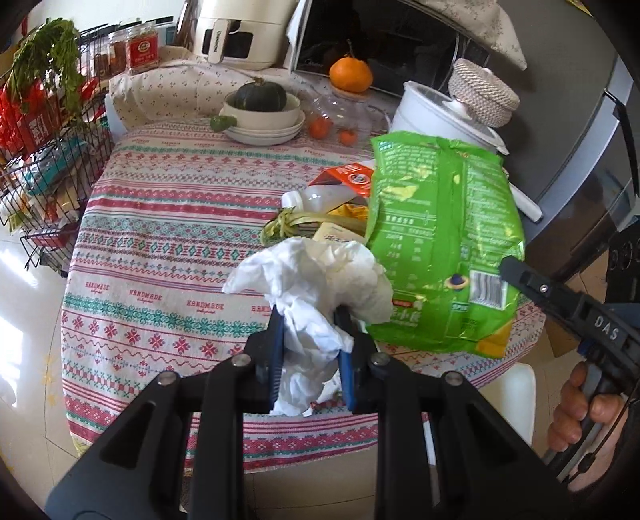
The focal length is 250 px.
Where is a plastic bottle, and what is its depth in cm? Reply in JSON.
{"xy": [316, 199], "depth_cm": 31.5}
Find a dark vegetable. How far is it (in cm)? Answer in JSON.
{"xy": [259, 96], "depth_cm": 37.4}
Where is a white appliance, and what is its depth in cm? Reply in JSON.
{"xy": [243, 47], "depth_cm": 41.9}
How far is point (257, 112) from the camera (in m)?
0.361
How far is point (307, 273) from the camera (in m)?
0.109
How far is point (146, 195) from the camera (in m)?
0.301
